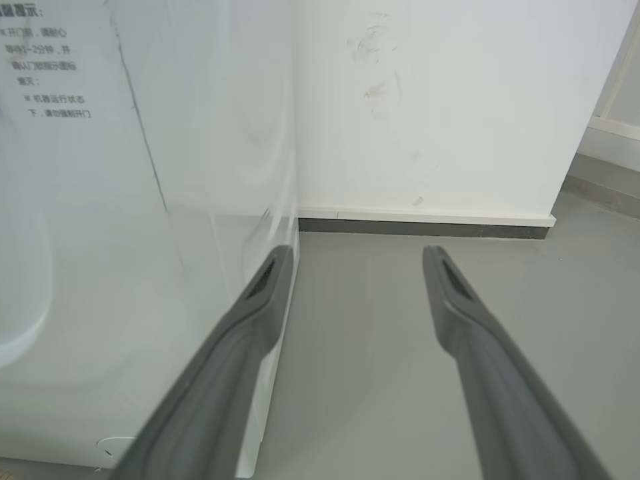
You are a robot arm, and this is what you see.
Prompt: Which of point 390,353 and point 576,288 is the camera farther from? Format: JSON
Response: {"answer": "point 576,288"}

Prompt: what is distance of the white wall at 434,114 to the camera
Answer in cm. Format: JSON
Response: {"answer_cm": 71.6}

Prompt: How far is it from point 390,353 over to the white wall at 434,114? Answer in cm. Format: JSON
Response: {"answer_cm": 52.2}

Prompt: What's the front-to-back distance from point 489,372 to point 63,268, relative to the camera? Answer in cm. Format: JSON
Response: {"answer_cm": 15.2}

